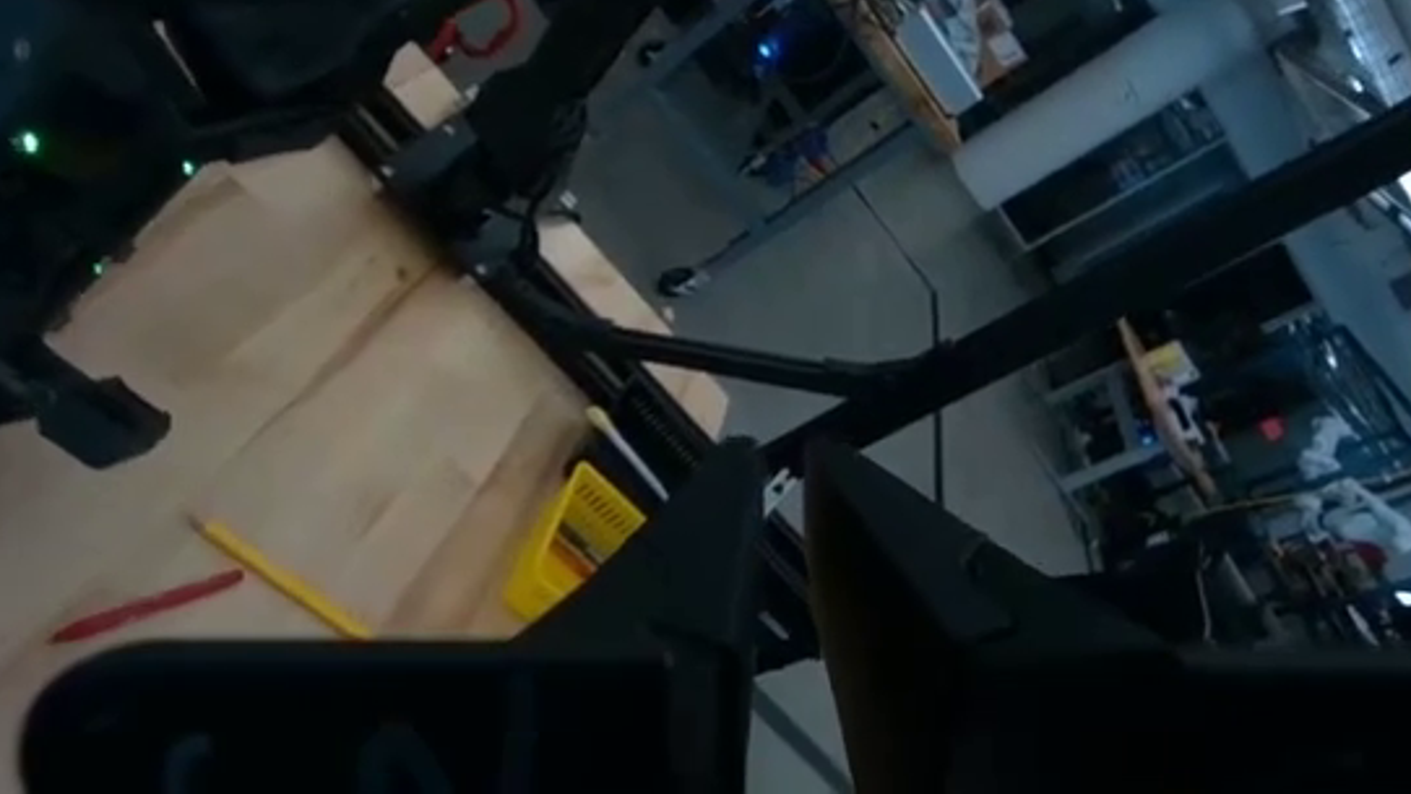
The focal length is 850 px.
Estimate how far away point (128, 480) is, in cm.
44.0
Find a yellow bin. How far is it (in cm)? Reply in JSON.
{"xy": [592, 519], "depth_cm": 66.4}
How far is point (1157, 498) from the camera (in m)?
5.019
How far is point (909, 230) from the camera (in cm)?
517.5
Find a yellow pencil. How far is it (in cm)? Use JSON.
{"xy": [212, 529], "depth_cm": 46.1}
